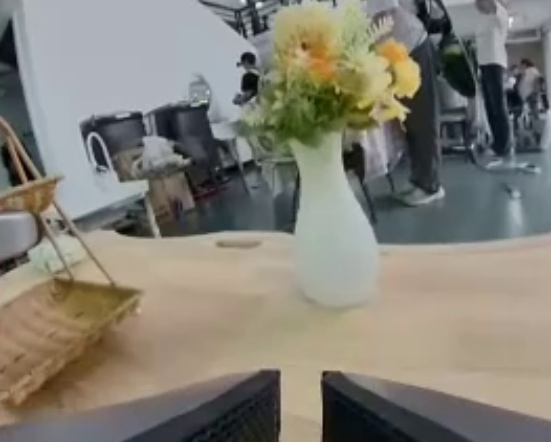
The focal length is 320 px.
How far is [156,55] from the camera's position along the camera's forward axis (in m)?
3.31

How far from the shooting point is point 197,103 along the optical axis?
3220 mm

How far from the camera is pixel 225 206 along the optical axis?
285.5cm

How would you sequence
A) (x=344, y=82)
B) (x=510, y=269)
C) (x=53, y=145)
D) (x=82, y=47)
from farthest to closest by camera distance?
(x=82, y=47), (x=53, y=145), (x=510, y=269), (x=344, y=82)

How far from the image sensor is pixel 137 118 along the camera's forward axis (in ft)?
8.70

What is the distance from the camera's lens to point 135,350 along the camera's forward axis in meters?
0.36

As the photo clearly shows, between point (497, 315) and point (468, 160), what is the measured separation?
119.10 inches

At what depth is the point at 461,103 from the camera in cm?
237.9

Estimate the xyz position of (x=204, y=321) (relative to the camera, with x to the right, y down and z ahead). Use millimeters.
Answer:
(-93, 130, 398)

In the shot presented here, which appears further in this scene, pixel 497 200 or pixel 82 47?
pixel 82 47

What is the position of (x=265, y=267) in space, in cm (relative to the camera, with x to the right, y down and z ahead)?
(-1.8, 7.5, 51.4)

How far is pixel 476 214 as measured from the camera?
156.5 centimetres

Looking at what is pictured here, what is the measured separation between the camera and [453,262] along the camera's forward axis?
1.278 ft

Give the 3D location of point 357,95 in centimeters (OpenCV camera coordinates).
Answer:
(7.2, -11.3, 26.5)

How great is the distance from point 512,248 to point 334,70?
1.169ft

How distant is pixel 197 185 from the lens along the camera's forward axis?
10.673 feet

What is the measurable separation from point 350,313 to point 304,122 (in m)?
0.22

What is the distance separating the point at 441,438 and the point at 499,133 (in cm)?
329.3

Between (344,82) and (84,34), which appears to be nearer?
(344,82)

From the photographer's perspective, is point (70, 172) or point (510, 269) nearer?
point (510, 269)

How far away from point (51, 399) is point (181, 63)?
4118mm

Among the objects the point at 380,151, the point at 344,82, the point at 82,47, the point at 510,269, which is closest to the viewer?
the point at 344,82

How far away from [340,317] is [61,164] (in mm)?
2339
